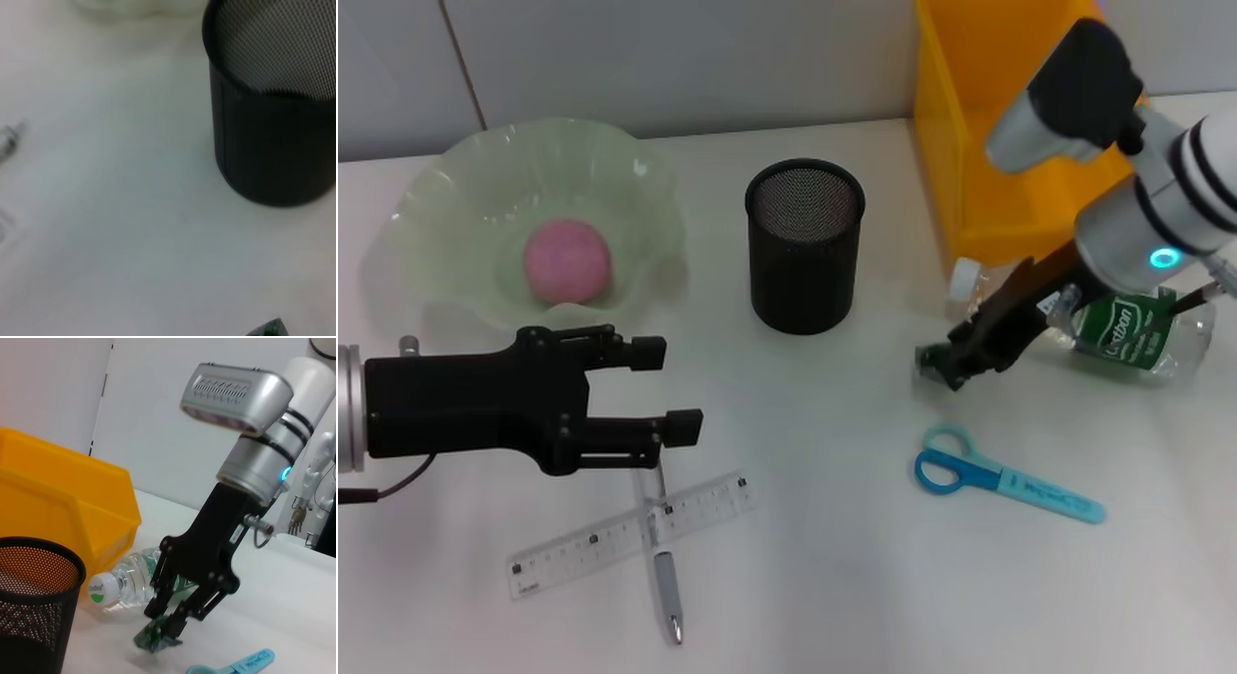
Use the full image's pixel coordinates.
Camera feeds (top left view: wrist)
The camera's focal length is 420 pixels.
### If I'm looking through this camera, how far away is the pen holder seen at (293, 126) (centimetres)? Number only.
17.3

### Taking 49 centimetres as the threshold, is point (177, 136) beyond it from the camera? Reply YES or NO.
NO.

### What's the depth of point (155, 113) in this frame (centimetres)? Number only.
28.8

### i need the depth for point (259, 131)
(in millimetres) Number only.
184

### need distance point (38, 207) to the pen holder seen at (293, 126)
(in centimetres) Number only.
16.8

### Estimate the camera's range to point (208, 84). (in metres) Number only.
0.293

